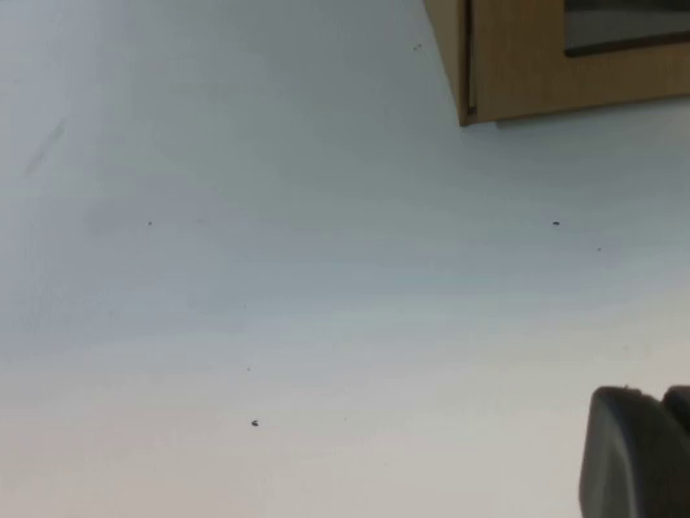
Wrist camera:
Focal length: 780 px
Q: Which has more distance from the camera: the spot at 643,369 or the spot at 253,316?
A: the spot at 253,316
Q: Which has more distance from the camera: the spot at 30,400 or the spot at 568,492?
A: the spot at 30,400
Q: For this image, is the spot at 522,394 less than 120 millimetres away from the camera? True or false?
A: false
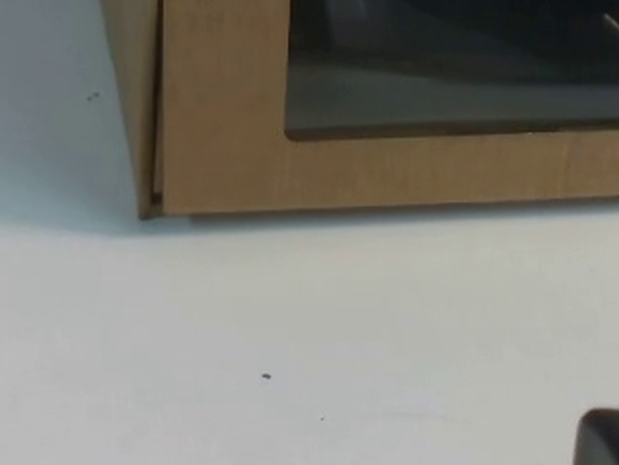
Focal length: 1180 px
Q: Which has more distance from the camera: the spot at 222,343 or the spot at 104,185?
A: the spot at 104,185
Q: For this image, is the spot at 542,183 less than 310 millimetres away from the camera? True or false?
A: false
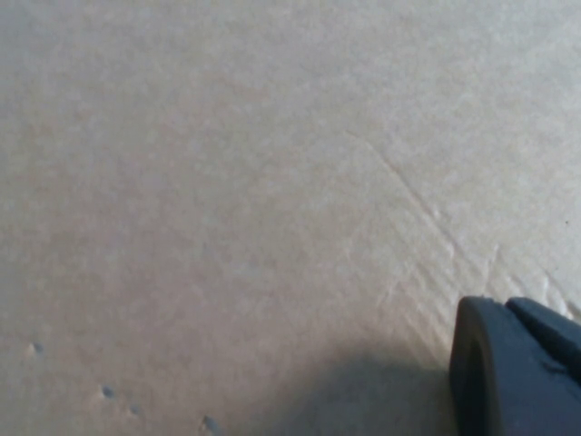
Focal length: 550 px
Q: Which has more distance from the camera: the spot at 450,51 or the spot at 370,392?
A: the spot at 450,51
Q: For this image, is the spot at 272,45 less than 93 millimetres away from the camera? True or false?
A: false
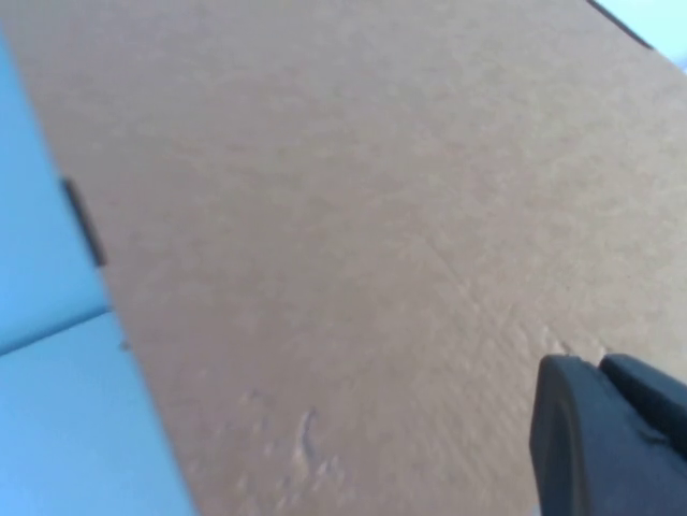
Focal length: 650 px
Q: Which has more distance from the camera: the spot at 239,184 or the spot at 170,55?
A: the spot at 170,55
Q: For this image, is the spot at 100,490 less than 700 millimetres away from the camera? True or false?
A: true
